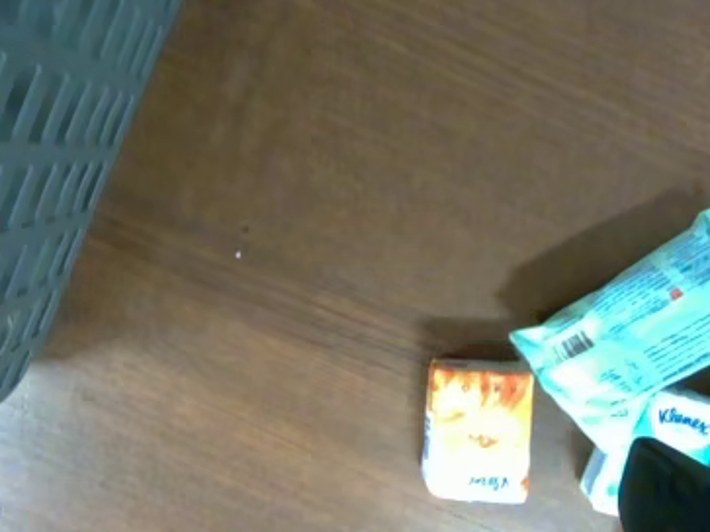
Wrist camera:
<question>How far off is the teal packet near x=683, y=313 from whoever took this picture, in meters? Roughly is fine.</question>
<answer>0.32 meters</answer>
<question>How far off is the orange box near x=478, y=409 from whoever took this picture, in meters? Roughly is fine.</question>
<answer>0.34 meters</answer>
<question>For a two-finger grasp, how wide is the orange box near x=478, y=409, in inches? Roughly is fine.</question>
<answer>2 inches</answer>
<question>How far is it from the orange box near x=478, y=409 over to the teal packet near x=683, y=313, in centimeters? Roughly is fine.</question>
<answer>11 centimeters</answer>
